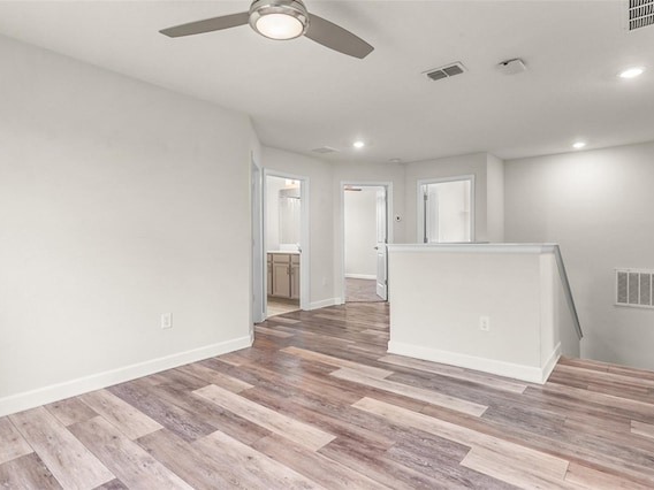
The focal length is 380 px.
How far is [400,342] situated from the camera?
3.62m

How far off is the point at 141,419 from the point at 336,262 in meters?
4.26

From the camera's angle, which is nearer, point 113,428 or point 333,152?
point 113,428

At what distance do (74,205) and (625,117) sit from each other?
17.2 feet

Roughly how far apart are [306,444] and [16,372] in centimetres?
197

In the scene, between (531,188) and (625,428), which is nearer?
(625,428)

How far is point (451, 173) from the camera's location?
6.00 meters

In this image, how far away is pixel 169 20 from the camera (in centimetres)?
228

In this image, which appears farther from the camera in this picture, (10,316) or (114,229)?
(114,229)

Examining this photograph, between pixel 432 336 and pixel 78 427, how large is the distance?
2703 millimetres

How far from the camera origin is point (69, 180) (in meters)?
2.74

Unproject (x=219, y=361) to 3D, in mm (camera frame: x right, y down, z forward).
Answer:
(-970, 1058, 3447)

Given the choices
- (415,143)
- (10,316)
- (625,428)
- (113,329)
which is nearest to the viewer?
(625,428)

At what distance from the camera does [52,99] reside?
2.66 meters

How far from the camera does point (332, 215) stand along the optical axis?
627cm

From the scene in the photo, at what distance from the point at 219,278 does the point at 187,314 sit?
1.44 ft

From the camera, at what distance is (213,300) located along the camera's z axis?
11.9 ft

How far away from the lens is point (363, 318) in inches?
209

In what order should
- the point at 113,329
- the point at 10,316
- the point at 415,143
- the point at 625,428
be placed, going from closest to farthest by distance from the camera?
the point at 625,428 < the point at 10,316 < the point at 113,329 < the point at 415,143

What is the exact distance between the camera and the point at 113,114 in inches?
116

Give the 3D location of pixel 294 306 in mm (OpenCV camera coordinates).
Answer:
(-540, 1028, 6303)

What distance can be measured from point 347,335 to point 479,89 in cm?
287

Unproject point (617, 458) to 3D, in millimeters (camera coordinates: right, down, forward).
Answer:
(1452, 1067, 1833)
